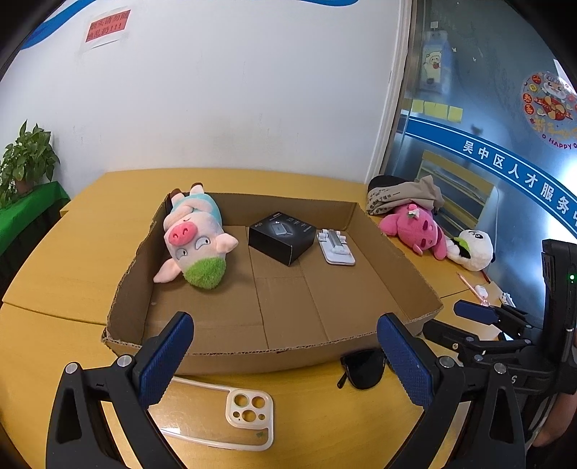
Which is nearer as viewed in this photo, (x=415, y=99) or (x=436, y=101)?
(x=436, y=101)

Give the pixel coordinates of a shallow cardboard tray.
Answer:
[252, 345]

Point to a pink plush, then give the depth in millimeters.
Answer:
[418,227], 530 millimeters

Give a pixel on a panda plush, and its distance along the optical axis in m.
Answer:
[472, 249], 0.508 m

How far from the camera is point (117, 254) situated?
351 millimetres

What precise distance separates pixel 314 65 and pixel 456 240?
0.89 m

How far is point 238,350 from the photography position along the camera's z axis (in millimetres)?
257

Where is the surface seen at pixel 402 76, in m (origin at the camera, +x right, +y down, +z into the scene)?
(0.602, -0.885, 0.764)

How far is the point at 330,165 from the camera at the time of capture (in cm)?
102.4

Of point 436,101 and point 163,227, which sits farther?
point 436,101

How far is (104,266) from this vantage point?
1.042 feet

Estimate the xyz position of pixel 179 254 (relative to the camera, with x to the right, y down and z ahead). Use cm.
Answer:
(-15.5, 0.8, 29.7)

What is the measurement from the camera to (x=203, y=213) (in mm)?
316

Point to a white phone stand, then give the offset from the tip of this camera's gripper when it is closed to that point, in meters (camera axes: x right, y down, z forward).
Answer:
(335, 246), offset (0.104, -0.038, 0.324)

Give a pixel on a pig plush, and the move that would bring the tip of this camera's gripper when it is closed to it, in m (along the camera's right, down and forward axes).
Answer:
(194, 238), offset (-0.129, -0.049, 0.166)

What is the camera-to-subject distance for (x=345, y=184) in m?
1.01

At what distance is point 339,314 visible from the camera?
13.29 inches

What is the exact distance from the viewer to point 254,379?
23.1 cm

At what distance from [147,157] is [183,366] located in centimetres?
92.4

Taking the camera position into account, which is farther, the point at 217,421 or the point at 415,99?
the point at 415,99

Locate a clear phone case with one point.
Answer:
(249, 415)

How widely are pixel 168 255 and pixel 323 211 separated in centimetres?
36.0

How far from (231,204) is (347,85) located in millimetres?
830
